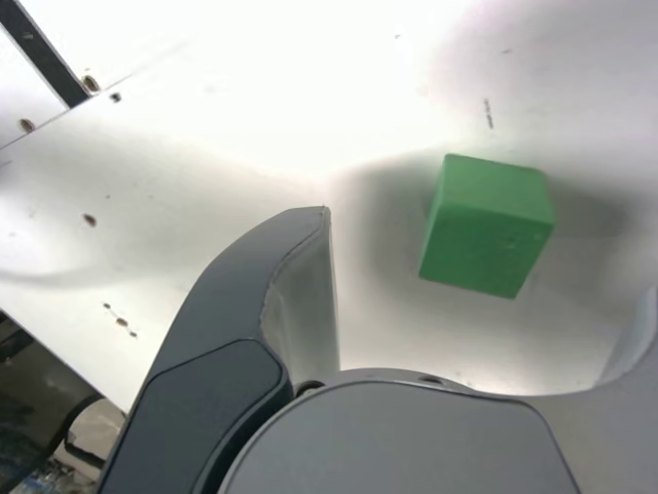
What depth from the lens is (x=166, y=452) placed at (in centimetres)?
6.1

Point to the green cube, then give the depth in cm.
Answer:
(485, 224), 14.4 cm

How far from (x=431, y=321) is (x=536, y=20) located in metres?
0.162

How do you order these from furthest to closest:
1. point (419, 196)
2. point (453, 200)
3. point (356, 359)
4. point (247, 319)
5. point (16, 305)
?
point (16, 305)
point (356, 359)
point (419, 196)
point (453, 200)
point (247, 319)

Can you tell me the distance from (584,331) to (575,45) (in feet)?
0.487

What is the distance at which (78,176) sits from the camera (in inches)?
9.78

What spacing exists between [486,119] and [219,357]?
139mm

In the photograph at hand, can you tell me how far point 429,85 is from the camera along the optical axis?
15.8cm

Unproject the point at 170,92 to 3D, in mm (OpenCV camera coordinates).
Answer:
(-75, -75, 192)

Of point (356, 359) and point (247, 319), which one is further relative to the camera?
point (356, 359)

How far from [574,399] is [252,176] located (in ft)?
0.589

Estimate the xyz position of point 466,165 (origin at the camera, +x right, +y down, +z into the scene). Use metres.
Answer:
(0.058, -0.034, 0.166)

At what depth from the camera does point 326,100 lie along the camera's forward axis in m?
0.173

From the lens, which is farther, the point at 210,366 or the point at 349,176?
the point at 349,176

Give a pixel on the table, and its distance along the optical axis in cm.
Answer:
[207, 124], 19.8 cm

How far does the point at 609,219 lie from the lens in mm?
171

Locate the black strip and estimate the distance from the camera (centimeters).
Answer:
[41, 55], 19.9 centimeters

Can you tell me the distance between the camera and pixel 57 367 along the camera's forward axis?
129.0 cm

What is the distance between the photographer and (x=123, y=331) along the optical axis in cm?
36.2

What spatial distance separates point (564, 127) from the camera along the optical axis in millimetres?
153
